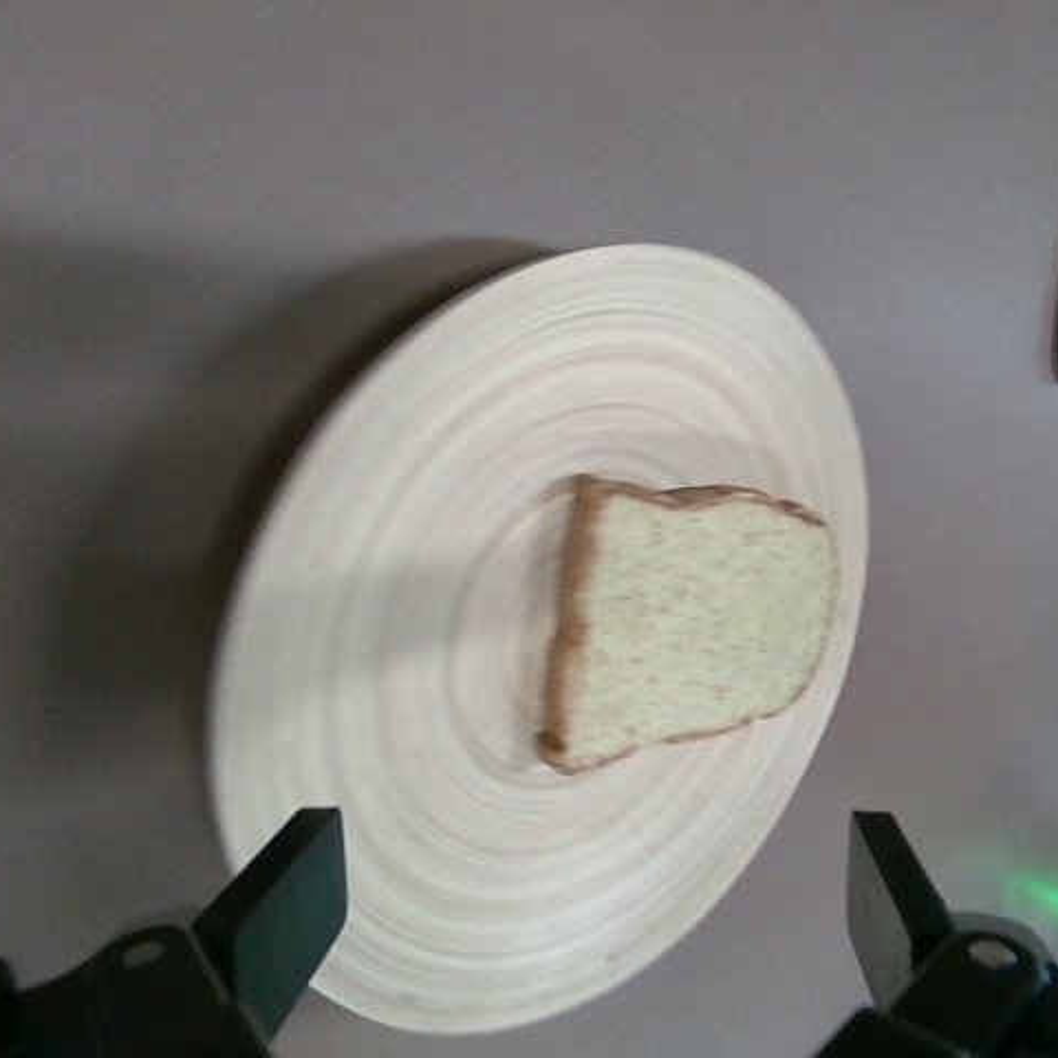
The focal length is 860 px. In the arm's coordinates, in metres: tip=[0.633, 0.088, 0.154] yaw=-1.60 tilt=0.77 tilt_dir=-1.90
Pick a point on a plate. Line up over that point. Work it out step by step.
Plate: pixel (391, 618)
Going straight down, the gripper lands at: (322, 659)
Gap right in the image ≈ 0.027 m
Gap up in the image ≈ 0.004 m
Image right, in the arm's axes = (cos(yaw), sin(yaw)) = (cos(-1.60), sin(-1.60)) = (-0.029, -1.000)
Image up, in the arm's axes = (-sin(yaw), cos(yaw)) = (1.000, -0.029)
Move = gap right × image right + gap up × image up = 0.027 × (-0.029, -1.000) + 0.004 × (1.000, -0.029) = (0.003, -0.027) m
Goal = tip + move = (0.633, 0.088) + (0.003, -0.027) = (0.636, 0.061) m
Length of the move = √(0.003² + (-0.027)²) = 0.027 m
Lined up before moving (within 0.02 m)? 0.027 ≥ 0.02, so no
